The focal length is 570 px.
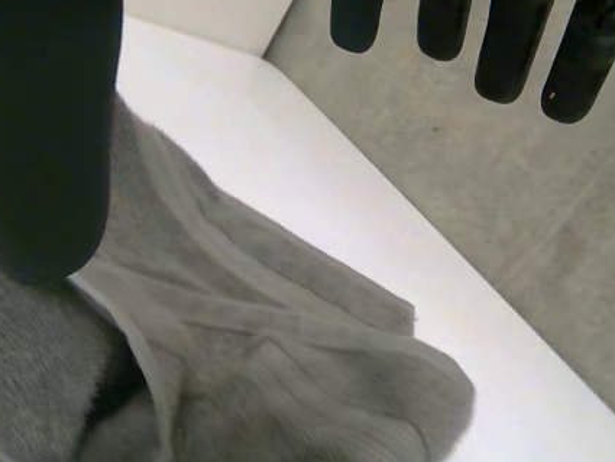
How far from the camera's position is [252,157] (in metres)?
0.646

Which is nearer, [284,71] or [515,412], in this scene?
[515,412]

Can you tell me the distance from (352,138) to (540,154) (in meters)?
0.293

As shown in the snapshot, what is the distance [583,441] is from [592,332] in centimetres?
14.0

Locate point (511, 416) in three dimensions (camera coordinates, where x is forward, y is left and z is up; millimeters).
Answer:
(515, -187, -170)

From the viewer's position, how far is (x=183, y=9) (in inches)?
33.08

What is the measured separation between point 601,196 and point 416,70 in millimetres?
312

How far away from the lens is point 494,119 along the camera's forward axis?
28.21 inches

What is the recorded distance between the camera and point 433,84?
2.549 feet

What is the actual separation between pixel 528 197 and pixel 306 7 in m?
0.499

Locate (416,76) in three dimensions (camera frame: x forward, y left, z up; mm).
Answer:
(797, -155, 220)

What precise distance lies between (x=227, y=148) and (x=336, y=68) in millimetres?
340

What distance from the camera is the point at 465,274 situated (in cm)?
70.5

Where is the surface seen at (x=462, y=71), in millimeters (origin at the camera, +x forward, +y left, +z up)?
(747, -208, 214)

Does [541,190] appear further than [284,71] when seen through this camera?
No

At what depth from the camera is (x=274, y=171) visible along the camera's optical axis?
2.116ft

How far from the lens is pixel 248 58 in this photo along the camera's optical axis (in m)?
0.933

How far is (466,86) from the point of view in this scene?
0.744m

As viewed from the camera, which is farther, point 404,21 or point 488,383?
point 404,21

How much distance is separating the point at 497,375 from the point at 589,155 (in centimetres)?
28.1

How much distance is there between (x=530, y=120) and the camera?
0.685 meters
